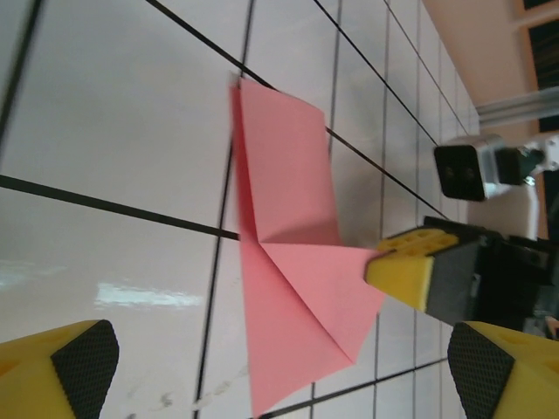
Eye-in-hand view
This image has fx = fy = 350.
Operator: Measured only along the gripper's pointing direction, how far away from the fingertips is the paper near 311,307, in millimetres? No need to be exact.
Robot: 103 millimetres
Operator: How much lateral travel brings the tool tip in line with the paper near 311,307, in millimetres? No need to be exact.
Robot: Right: 20 millimetres
